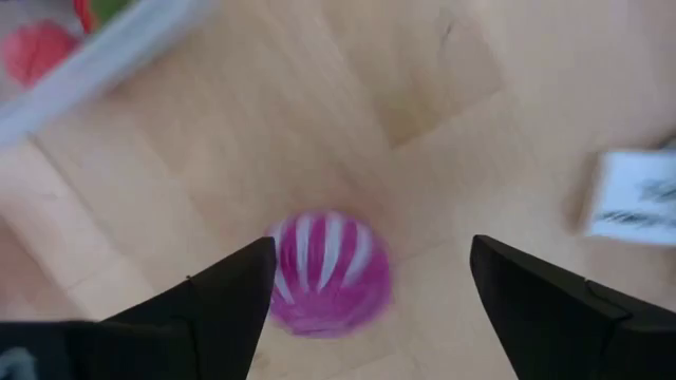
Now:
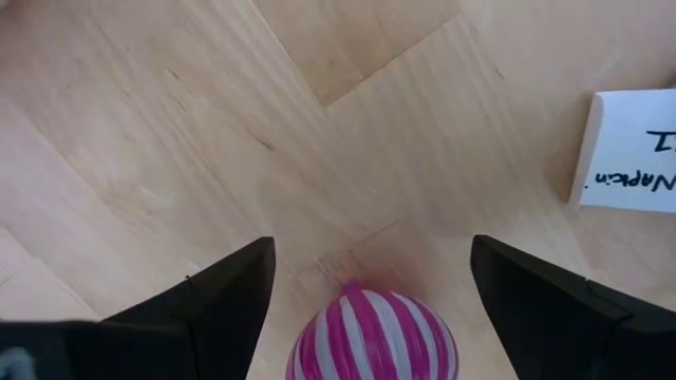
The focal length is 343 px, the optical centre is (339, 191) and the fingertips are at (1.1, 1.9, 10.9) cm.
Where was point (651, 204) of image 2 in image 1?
[644, 236]
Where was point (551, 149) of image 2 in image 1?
[565, 193]
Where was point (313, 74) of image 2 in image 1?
[389, 122]
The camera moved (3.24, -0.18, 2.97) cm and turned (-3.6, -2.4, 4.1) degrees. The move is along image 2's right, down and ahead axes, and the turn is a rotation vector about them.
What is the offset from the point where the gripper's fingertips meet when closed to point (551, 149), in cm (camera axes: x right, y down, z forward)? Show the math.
Same point in image 1: (565, 193)
Lens distortion: small
Corrected for the turn = (565, 193) rotated by (3.6, 2.4, -4.1) degrees = (586, 154)
Disparity in x = 586 - 551 = 35 px
Pixels from centre = 586 - 339 = 247 px
Depth = (focal length · move right - pixels from centre · move ahead) / disparity = (343 · 3.24 - 247 · 2.97) / 35 = (1111.32 - 733.59) / 35 = 377.73 / 35 = 10.8 cm
Right of the camera = (x - centre x) · depth / focal length = (551 - 339) · 10.8 / 343 = 6.7 cm
Down from the camera = (y - centre y) · depth / focal length = (149 - 191) · 10.8 / 343 = -1.3 cm
From the fingertips = (right, down, depth) - fingertips = (6.7, -1.3, 10.8) - (1.1, 1.9, 10.9) = (5.6, -3.2, -0.1) cm
Would closing now pinch that exact spot? no
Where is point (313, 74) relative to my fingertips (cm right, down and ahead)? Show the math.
Same point in image 1: (389, 122)
Lens distortion: small
Corrected for the turn = (389, 122) rotated by (3.6, 2.4, -4.1) degrees = (399, 95)
Disparity in x = 399 - 313 = 86 px
Pixels from centre = 399 - 339 = 60 px
Depth = (focal length · move right - pixels from centre · move ahead) / disparity = (343 · 3.24 - 60 · 2.97) / 86 = (1111.32 - 178.2) / 86 = 933.12 / 86 = 10.9 cm
Right of the camera = (x - centre x) · depth / focal length = (313 - 339) · 10.9 / 343 = -0.8 cm
Down from the camera = (y - centre y) · depth / focal length = (74 - 191) · 10.9 / 343 = -3.7 cm
From the fingertips = (right, down, depth) - fingertips = (-0.8, -3.7, 10.9) - (1.1, 1.9, 10.9) = (-1.9, -5.6, 0.0) cm
Would closing now pinch that exact spot? no
